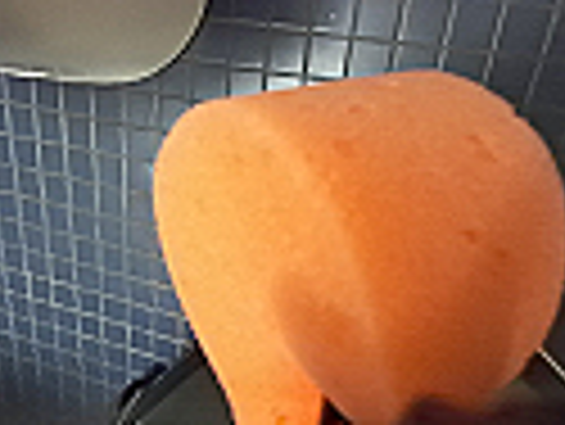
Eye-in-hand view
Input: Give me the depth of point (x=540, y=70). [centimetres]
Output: 41.8 centimetres
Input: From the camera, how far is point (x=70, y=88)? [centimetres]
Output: 58.9 centimetres
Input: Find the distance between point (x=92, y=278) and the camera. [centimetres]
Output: 69.3 centimetres
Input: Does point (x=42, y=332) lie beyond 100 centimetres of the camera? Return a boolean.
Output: False
